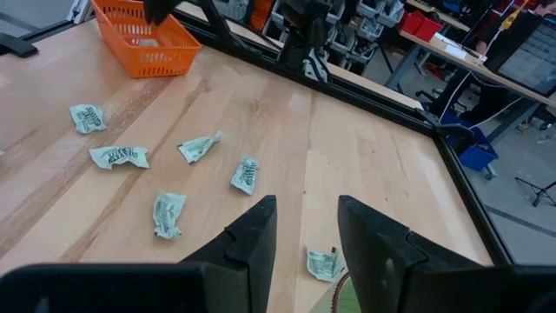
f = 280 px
Input: For a straight-on approach to the basket seen at (155, 51), what lateral and vertical repositioning does the gripper need first in millimeters?
Output: Left 188 mm; up 59 mm.
Input: how far do I still have to push forward to be even with the basket seen at (155, 51)
Answer in millimeters.
Output: 326 mm.
